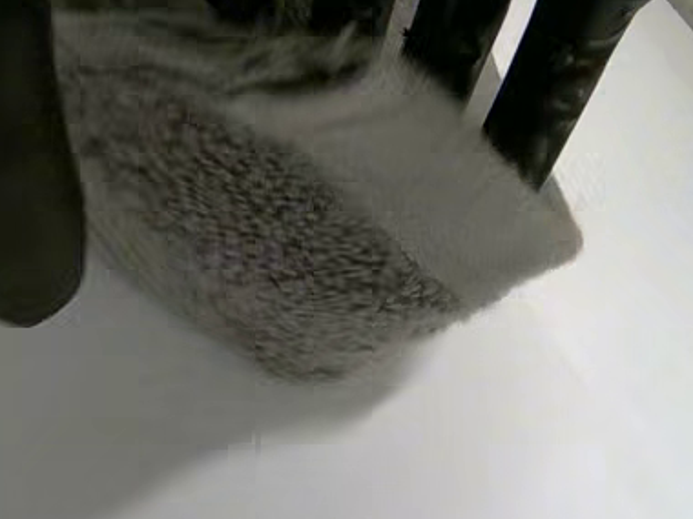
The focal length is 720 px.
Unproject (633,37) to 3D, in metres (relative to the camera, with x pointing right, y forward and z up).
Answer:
(0.232, 0.631, 0.182)

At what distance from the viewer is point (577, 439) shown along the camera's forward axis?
0.408 metres

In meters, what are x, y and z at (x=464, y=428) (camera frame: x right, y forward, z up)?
(0.059, 0.372, -0.086)

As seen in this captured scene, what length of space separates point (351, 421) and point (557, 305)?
6.51 inches

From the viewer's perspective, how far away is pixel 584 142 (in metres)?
0.524

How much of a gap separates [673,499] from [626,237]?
0.556ft

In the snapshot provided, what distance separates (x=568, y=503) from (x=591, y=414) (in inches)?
2.21

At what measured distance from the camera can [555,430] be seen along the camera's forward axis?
1.319 feet

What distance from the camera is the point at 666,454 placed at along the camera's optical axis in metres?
0.438

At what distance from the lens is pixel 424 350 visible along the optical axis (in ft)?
1.241

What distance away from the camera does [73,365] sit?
0.282m

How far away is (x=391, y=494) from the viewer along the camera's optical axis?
13.22 inches

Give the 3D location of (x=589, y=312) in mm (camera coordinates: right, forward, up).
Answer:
(145, 454, -32)

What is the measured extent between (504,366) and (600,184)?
179mm

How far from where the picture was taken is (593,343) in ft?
1.457

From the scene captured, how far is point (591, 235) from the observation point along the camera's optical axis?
0.486m

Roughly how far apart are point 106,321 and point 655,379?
33.3 centimetres

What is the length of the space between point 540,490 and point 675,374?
0.471ft
